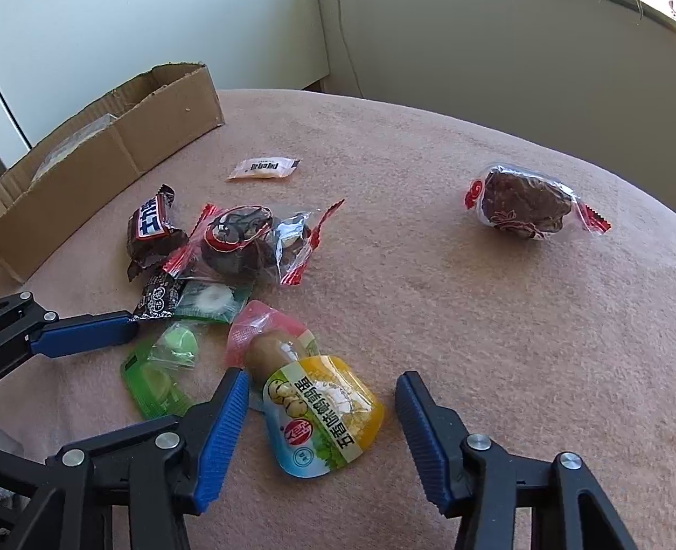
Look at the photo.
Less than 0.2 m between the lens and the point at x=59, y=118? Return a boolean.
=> False
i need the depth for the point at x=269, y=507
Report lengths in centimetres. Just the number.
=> 9.5
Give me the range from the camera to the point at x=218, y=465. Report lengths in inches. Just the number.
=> 2.9
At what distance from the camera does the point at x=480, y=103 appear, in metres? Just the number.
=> 0.521
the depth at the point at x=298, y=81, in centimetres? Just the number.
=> 62.1
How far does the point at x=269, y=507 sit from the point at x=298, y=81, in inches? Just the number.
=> 28.6
